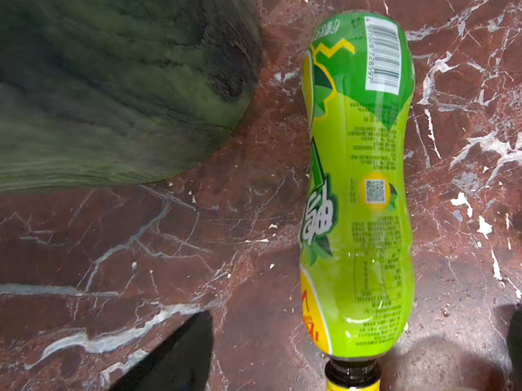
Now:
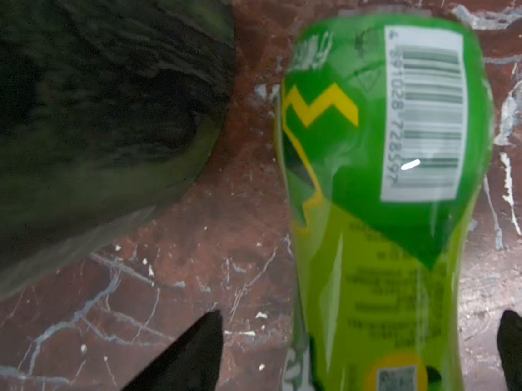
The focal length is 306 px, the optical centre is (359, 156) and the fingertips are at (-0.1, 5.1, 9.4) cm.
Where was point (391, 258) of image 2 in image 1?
[370, 121]
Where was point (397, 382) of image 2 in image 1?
[375, 187]
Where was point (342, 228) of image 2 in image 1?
[346, 106]
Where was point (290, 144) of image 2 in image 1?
[319, 69]
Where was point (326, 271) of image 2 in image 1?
[337, 133]
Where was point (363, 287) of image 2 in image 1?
[357, 137]
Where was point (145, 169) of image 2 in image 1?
[218, 99]
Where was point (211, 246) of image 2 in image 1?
[239, 179]
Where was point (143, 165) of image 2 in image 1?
[218, 96]
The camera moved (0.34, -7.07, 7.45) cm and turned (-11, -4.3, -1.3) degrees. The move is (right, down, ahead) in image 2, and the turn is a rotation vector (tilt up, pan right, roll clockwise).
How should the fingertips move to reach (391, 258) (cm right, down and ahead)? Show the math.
Match in image 1: (370, 121)
Lens distortion: small
Without the rotation = (370, 121) rotated by (11, 4.3, 1.3) degrees = (396, 60)
Shift in y = 60 − 258 = -198 px
Pixels from centre = 60 − 156 = -96 px
Depth = (focal length × move down − pixels from centre × move ahead) / shift = (306 × (-7.07) − (-96) × 7.45) / (-198) = (-2163.42 − (-715.2)) / (-198) = -1448.22 / (-198) = 7.3 cm
Right of the camera = (x − centre x) × depth / focal length = (391 − 359) × 7.3 / 306 = 0.8 cm
Down from the camera = (y − centre y) × depth / focal length = (258 − 156) × 7.3 / 306 = 2.4 cm
From the fingertips = (right, down, depth) − fingertips = (0.8, 2.4, 7.3) − (-0.1, 5.1, 9.4) = (0.9, -2.7, -2.1) cm
If I closed now, would that point be between the fingertips? no
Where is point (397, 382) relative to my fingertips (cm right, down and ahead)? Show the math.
Match in image 1: (375, 187)
Lens distortion: small
Without the rotation = (375, 187) rotated by (11, 4.3, 1.3) degrees = (398, 129)
Shift in y = 129 − 382 = -253 px
Pixels from centre = 129 − 156 = -27 px
Depth = (focal length × move down − pixels from centre × move ahead) / shift = (306 × (-7.07) − (-27) × 7.45) / (-253) = (-2163.42 − (-201.15)) / (-253) = -1962.27 / (-253) = 7.8 cm
Right of the camera ≈ 1.0 cm
Down from the camera ≈ 5.4 cm
From the fingertips = (right, down, depth) − fingertips = (1.0, 5.4, 7.8) − (-0.1, 5.1, 9.4) = (1.1, 0.3, -1.6) cm
If I closed now, would that point be between the fingertips? yes
